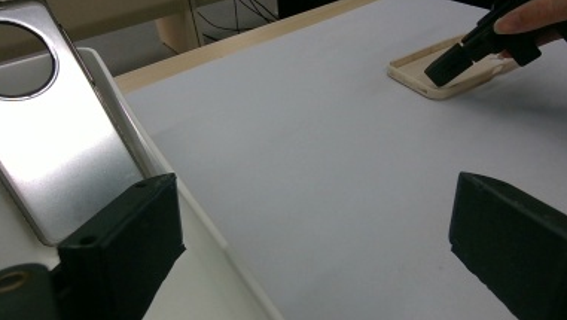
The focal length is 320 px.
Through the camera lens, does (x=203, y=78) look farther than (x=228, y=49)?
No

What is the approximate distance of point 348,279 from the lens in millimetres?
199

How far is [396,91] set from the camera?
1.162ft

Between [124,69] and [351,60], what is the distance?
1814mm

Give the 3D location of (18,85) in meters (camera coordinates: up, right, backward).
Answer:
(0.053, -0.187, -0.231)

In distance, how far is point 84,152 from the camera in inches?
9.17

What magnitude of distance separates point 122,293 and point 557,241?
3.49 inches

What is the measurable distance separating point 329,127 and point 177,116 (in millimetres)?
157

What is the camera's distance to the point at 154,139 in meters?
0.311

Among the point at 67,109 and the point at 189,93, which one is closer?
the point at 67,109

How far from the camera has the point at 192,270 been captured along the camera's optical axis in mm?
209

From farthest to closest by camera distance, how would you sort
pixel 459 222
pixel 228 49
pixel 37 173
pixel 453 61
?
pixel 228 49 → pixel 453 61 → pixel 37 173 → pixel 459 222

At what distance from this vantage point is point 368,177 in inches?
10.34

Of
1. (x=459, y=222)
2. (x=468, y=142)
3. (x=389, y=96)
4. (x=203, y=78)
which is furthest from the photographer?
(x=203, y=78)

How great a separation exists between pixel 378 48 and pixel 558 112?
0.213 m

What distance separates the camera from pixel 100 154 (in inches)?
9.31

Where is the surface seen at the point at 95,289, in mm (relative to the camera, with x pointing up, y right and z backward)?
(-25, -36, -61)

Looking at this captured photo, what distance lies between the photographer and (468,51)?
301mm

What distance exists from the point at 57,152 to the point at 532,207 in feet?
0.873

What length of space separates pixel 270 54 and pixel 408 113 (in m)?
0.206

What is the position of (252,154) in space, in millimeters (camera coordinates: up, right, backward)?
(5, -28, -290)

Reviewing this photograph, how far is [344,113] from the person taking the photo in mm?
328

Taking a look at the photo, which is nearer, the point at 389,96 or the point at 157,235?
the point at 157,235
